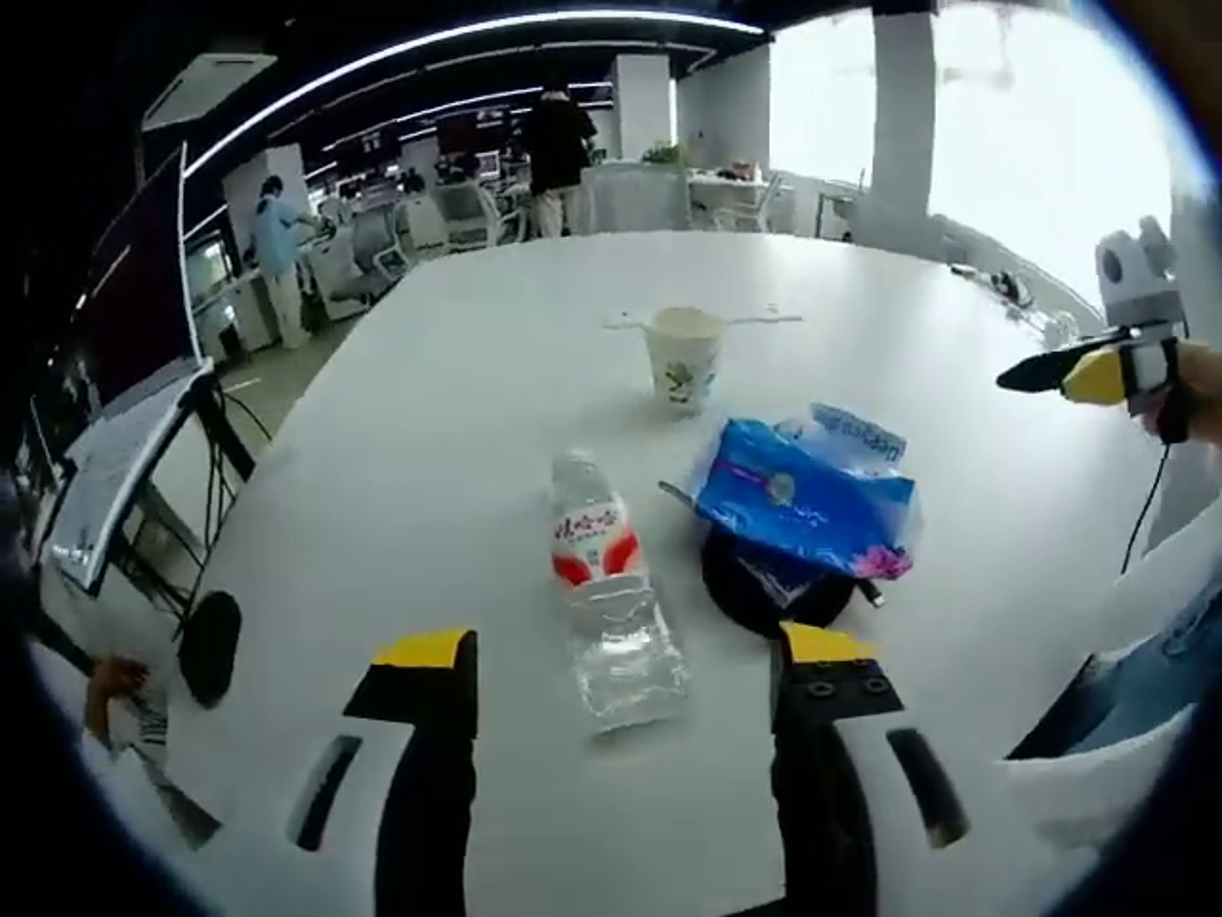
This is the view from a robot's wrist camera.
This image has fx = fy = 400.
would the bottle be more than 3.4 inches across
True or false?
false
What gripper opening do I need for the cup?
~2.3 inches
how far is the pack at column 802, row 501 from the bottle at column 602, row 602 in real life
~5.0 inches
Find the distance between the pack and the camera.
~8.7 inches
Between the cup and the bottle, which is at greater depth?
the cup
